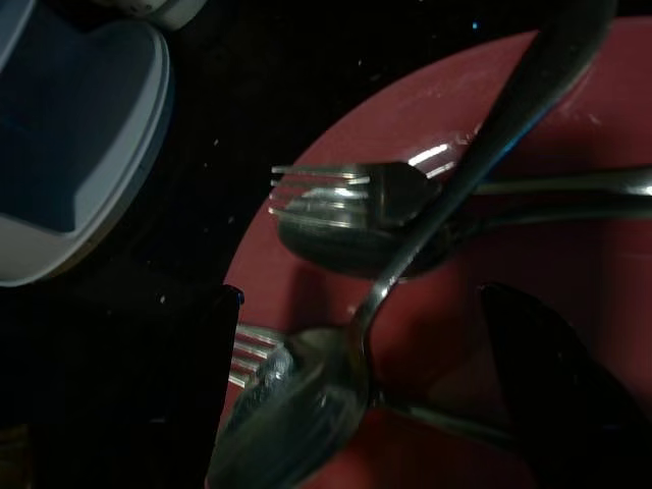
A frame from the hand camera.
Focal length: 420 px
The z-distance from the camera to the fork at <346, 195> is 139 mm.
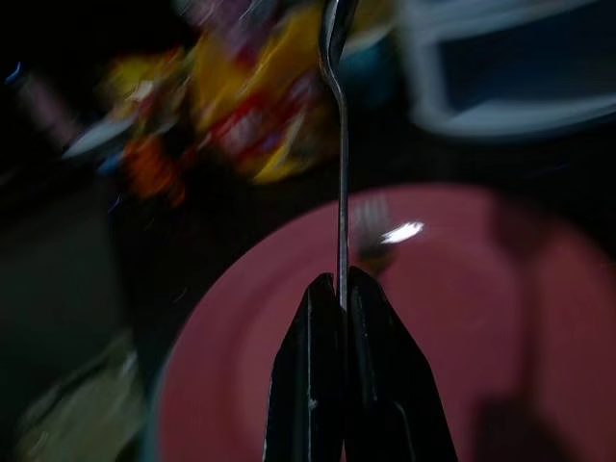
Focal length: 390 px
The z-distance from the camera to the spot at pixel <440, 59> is 354 mm.
